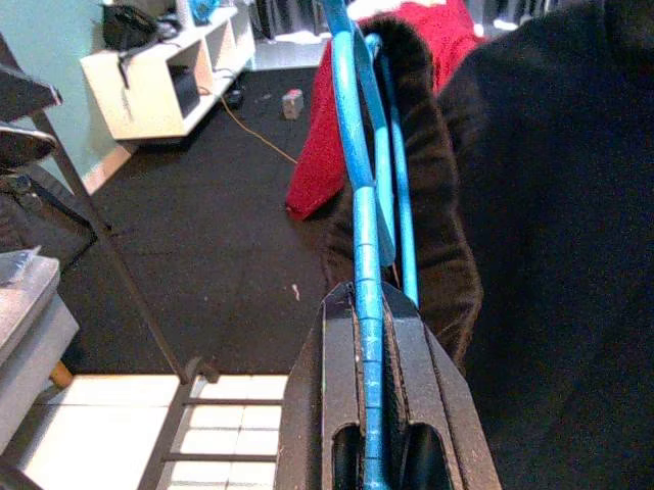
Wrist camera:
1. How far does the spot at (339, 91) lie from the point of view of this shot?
9.6 centimetres
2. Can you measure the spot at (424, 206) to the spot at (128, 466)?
97.8 centimetres
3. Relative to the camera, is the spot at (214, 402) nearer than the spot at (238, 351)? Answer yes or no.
Yes
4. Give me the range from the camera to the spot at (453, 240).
14.1 centimetres
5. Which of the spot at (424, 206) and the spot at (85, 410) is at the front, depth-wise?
The spot at (424, 206)
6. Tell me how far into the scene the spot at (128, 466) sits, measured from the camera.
87.2 centimetres
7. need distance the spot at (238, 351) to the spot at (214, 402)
17.9 centimetres
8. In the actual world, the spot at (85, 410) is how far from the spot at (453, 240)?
110.4 centimetres
